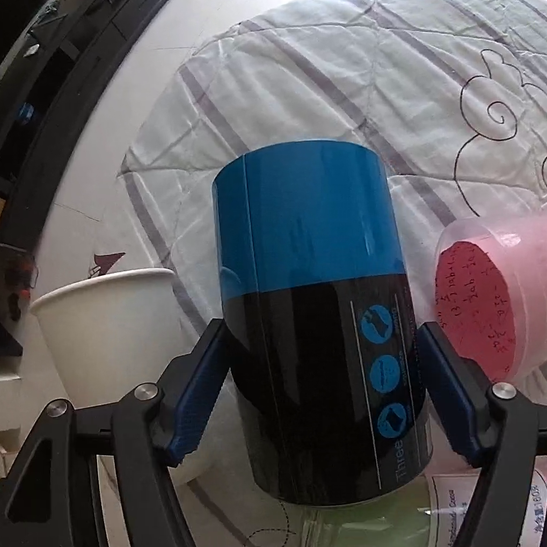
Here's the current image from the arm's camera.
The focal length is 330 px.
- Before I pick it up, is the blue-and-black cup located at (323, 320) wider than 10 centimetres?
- no
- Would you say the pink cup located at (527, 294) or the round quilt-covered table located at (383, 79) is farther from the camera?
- the round quilt-covered table
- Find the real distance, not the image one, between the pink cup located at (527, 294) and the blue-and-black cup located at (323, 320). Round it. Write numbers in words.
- six centimetres
